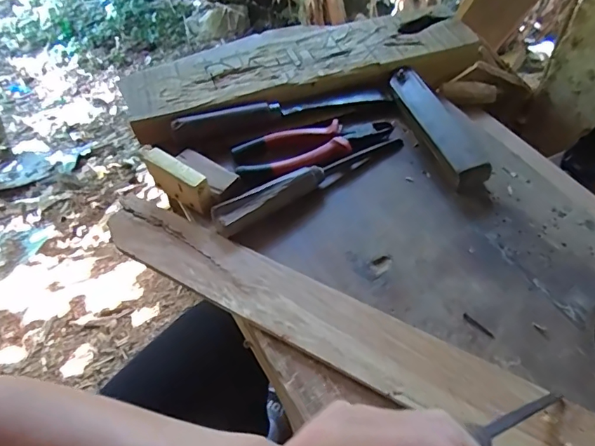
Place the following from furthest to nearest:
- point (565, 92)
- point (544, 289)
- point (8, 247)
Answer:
point (8, 247)
point (565, 92)
point (544, 289)

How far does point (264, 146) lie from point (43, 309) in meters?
1.249

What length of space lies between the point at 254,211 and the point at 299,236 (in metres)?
0.052

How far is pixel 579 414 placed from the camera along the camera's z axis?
0.339m

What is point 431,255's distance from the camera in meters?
0.437

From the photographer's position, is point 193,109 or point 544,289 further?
point 193,109

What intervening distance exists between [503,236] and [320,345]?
21.3cm

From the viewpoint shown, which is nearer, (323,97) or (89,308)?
(323,97)

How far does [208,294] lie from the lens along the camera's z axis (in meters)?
0.418

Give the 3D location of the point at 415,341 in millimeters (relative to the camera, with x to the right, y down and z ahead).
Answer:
(99, 99, 384)

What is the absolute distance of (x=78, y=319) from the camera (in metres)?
1.338

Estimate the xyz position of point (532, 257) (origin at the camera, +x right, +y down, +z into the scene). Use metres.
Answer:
(0.223, 0.033, 0.436)

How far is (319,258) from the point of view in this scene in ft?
1.442

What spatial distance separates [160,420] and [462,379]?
0.229 m

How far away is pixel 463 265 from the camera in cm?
43.0

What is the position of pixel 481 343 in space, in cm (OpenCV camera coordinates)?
(15.4, 10.1, 38.4)

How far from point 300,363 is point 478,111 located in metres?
0.419

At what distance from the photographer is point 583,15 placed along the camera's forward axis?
636 millimetres

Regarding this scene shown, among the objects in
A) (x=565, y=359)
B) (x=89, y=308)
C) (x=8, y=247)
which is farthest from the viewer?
(x=8, y=247)

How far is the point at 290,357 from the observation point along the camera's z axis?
389mm

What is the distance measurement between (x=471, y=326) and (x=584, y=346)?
0.089 metres

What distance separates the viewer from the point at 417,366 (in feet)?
1.207

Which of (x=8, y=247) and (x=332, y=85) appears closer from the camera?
(x=332, y=85)
